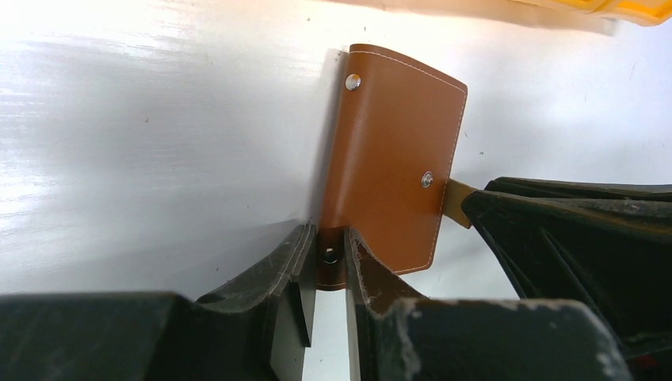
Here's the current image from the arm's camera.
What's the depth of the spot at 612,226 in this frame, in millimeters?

122mm

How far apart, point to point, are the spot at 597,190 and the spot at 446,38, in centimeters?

10.2cm

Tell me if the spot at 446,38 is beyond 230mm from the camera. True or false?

false

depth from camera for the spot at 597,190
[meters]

0.147m

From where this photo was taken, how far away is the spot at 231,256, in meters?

0.142m

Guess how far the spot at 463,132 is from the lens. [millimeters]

207mm

